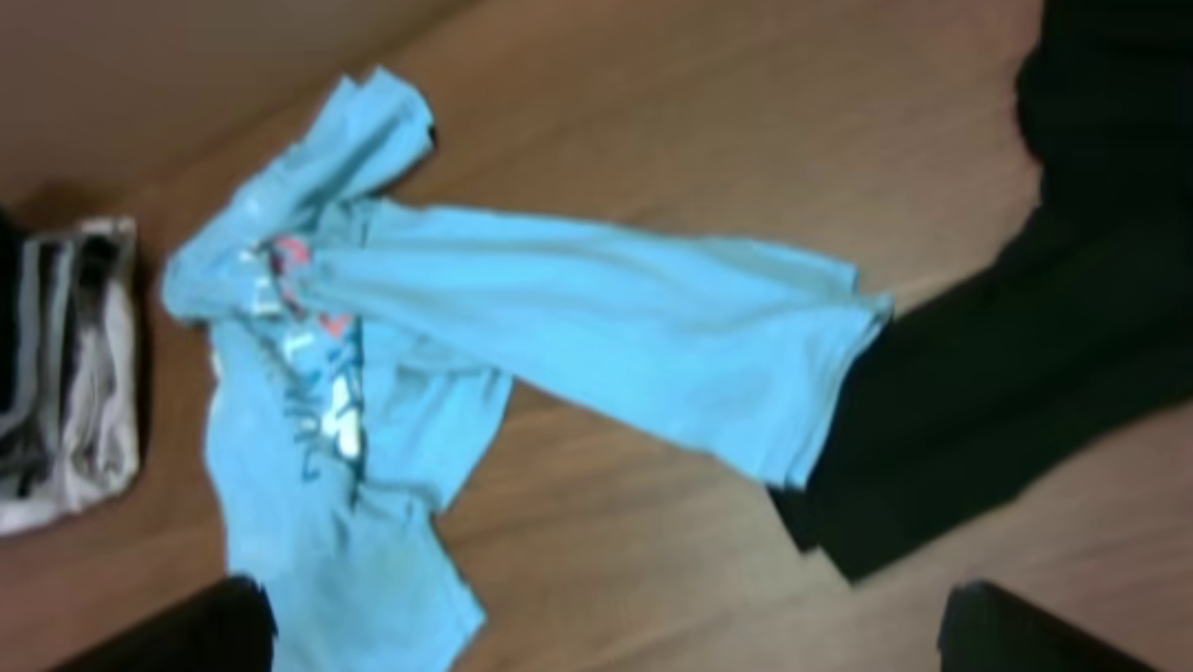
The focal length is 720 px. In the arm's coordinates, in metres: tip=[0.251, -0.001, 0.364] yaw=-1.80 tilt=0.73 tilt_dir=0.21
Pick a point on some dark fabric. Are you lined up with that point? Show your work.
Dark fabric: pixel (1154, 277)
Spot straight below the gripper: (820, 538)
Error right in the picture ≈ 0.179 m
Error up in the picture ≈ 0.137 m
Picture right, in the arm's axes = (cos(yaw), sin(yaw)) = (cos(-1.80), sin(-1.80)) = (-0.227, -0.974)
Picture up, in the arm's axes = (-sin(yaw), cos(yaw)) = (0.974, -0.227)
Move = error right × picture right + error up × picture up = 0.179 × (-0.227, -0.974) + 0.137 × (0.974, -0.227) = (0.093, -0.205) m
Target = tip + move = (0.251, -0.001) + (0.093, -0.205) = (0.344, -0.206) m
Length of the move = √(0.093² + (-0.205)²) = 0.225 m
Lined up (within 0.02 m)? 0.225 ≥ 0.02, so no
